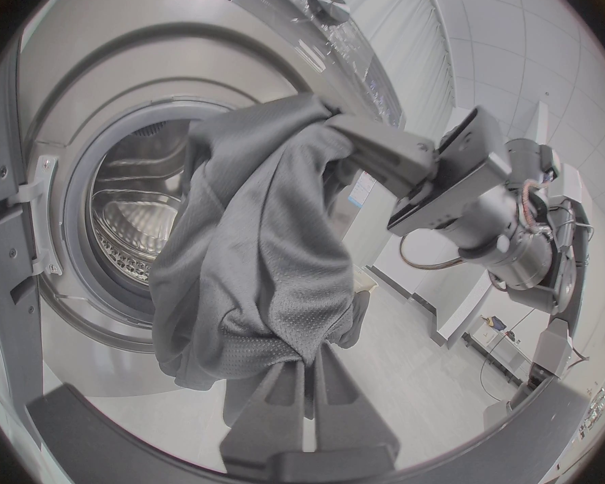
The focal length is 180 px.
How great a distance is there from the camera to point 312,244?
9.0cm

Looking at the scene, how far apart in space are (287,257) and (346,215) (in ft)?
0.971

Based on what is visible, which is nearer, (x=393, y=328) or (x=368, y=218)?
(x=393, y=328)

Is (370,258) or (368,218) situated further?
(370,258)

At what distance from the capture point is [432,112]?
1383 millimetres

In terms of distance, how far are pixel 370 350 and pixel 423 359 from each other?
1.834ft

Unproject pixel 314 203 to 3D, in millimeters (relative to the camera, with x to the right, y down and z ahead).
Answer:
(6, -19, 86)

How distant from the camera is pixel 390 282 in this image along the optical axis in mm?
2256

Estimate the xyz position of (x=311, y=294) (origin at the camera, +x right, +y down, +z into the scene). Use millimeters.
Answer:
(4, 26, 85)

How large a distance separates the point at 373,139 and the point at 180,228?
119 millimetres

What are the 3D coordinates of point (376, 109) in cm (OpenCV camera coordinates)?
(12.1, -21.8, 23.3)

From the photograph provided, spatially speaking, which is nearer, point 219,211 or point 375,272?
point 219,211

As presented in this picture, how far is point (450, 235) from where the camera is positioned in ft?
0.326

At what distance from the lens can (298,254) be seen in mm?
88

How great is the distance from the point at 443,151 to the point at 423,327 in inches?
81.64

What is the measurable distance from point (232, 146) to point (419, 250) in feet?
8.311

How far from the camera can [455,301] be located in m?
1.406

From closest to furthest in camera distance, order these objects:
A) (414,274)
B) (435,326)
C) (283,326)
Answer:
(283,326)
(435,326)
(414,274)

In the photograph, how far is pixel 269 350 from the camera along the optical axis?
0.071 m

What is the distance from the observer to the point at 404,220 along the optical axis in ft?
0.398

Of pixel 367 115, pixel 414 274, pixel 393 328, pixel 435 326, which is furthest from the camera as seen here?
pixel 414 274

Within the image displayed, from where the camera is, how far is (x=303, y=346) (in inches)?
2.86

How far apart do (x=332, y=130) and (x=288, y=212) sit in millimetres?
62
